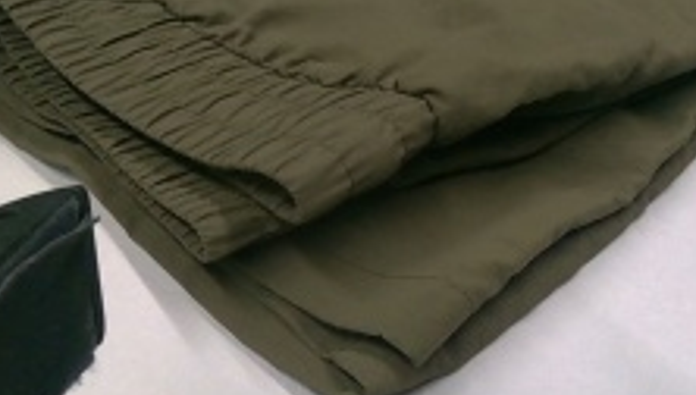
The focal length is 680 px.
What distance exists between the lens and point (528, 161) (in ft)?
0.713

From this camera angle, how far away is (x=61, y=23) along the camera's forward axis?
227 mm

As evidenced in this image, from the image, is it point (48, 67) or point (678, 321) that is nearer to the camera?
point (678, 321)

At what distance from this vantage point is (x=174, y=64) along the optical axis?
0.722 feet

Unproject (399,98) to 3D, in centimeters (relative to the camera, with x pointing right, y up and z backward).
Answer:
(1.4, 2.7, -18.3)

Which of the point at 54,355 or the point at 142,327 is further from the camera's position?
the point at 142,327

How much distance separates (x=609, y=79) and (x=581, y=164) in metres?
0.028

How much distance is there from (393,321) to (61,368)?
90mm

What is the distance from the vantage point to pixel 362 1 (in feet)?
0.899

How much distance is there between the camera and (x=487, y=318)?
0.574 ft

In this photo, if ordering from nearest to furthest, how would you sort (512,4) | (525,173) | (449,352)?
(449,352)
(525,173)
(512,4)

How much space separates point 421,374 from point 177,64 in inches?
4.95

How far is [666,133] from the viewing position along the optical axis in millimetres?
222

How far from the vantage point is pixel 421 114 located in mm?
179

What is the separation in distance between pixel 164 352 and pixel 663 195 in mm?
155

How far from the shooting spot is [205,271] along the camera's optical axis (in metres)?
0.187

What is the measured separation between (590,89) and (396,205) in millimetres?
71

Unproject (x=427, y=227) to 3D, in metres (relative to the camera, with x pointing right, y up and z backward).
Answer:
(0.023, -0.008, -0.197)

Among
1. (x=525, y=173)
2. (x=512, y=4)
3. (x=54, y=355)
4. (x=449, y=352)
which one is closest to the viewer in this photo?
(x=54, y=355)

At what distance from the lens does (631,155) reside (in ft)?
0.703

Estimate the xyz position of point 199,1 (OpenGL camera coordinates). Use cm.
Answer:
(-5.4, 7.2, -24.7)

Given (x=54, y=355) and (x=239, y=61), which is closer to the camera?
(x=54, y=355)

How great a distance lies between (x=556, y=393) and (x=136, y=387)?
0.327 ft
